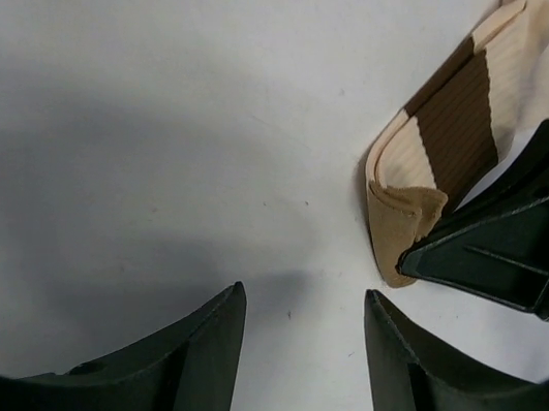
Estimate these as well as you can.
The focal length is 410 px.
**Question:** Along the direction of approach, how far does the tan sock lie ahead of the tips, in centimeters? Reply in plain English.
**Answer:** 17 cm forward.

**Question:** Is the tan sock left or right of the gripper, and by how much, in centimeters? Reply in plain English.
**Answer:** Best guess: 12 cm to the right.

